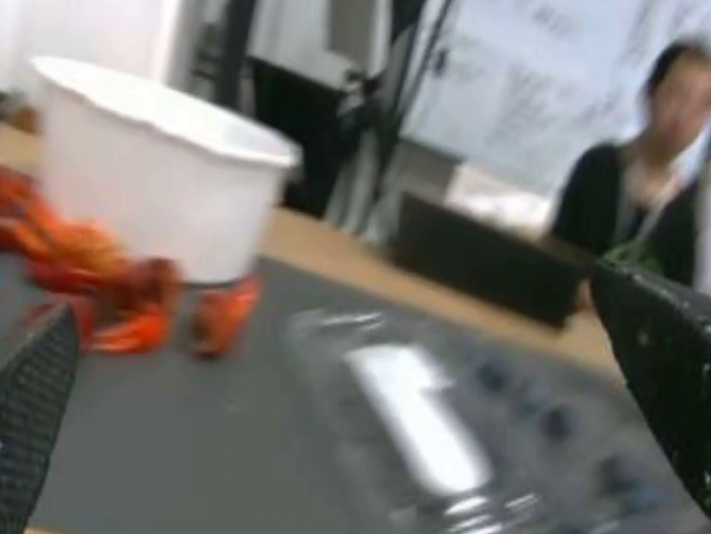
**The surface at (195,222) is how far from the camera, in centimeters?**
44.7 cm

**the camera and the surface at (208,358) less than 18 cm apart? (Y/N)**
N

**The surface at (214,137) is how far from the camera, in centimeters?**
61.1 cm

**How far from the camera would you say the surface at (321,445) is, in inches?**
13.6 in

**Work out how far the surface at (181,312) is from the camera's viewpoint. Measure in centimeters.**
42.4 cm

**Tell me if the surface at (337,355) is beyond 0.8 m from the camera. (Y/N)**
N

